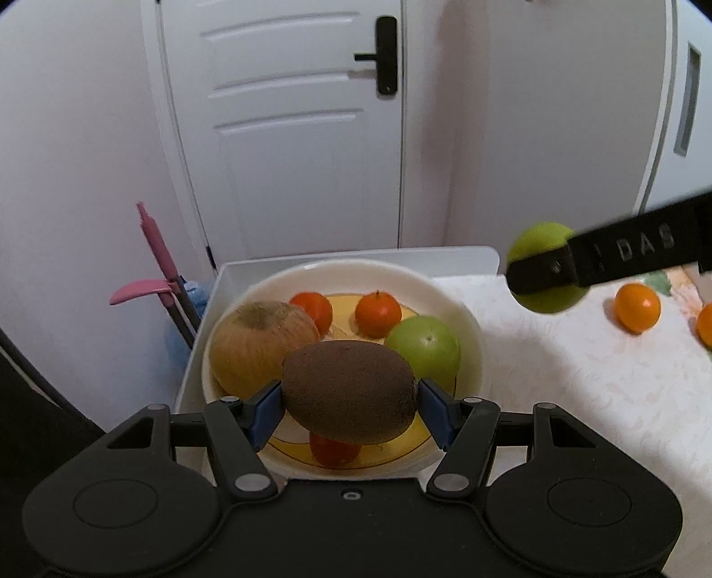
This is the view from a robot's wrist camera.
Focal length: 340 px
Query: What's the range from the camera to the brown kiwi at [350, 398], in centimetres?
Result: 12.4 centimetres.
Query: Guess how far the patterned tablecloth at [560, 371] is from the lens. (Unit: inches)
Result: 9.6 inches.
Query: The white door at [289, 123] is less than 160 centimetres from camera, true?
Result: Yes.
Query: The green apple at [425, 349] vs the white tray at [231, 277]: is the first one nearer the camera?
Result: Yes.
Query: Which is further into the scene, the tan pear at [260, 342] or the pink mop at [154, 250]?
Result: The pink mop.
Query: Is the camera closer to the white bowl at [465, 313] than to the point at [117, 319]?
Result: Yes.
